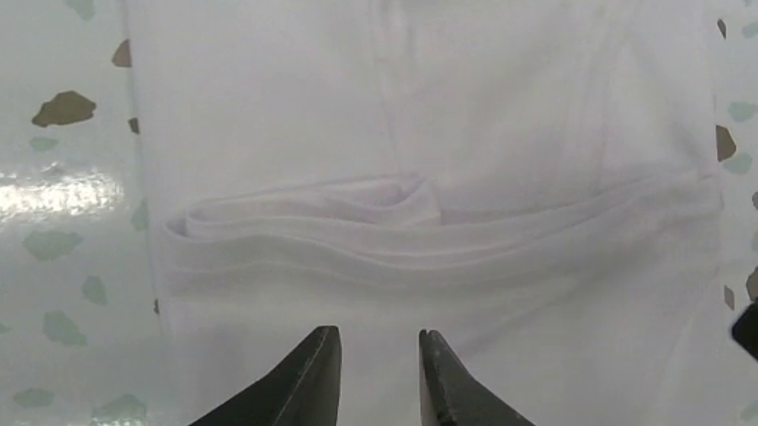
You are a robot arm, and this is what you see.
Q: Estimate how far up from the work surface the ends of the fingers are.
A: 2.7 inches
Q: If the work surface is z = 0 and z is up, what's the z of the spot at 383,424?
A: 0.0 inches
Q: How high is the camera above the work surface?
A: 8.4 inches
